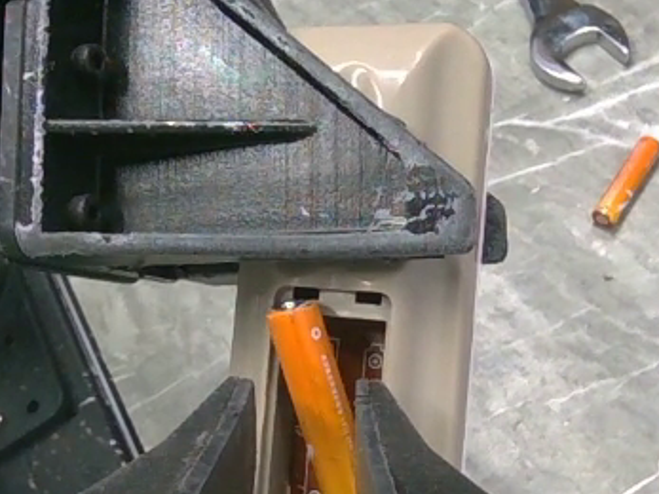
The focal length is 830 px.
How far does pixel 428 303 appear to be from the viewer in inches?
6.16

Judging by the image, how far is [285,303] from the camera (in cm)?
16.3

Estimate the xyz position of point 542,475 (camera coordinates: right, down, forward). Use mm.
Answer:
(79, 85, 301)

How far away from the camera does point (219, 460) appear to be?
0.339ft

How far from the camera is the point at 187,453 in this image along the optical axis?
0.10 m

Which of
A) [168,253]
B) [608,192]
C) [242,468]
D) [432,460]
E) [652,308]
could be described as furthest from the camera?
[608,192]

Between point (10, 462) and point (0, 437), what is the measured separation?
0.01 meters

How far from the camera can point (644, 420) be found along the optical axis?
0.30 metres

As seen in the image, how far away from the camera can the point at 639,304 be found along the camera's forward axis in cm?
32.4

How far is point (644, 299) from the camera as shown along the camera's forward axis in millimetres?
324

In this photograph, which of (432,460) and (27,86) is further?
(27,86)

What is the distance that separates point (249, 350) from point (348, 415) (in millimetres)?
25

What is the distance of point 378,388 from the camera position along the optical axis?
133mm

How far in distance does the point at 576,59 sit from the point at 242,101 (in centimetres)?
27.2

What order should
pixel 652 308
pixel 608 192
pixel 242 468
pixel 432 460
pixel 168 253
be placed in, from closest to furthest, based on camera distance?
pixel 432 460
pixel 242 468
pixel 168 253
pixel 652 308
pixel 608 192

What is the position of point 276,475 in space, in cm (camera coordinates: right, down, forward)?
(-1.0, 4.5, 15.9)

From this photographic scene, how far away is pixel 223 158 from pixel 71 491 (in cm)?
24.3

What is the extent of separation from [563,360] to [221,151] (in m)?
0.21

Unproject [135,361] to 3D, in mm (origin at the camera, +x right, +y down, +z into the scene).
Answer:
(-88, 53, 375)

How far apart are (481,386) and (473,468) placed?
0.108 feet

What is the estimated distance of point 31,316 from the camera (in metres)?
0.39

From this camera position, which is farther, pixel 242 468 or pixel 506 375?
pixel 506 375

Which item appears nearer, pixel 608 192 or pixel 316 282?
pixel 316 282
